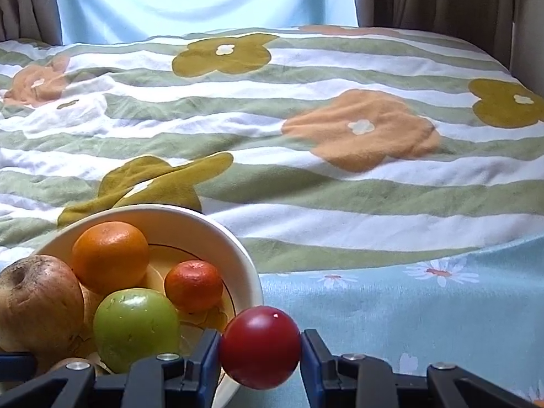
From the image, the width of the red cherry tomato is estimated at 0.027 m.
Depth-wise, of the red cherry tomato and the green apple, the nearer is the red cherry tomato.
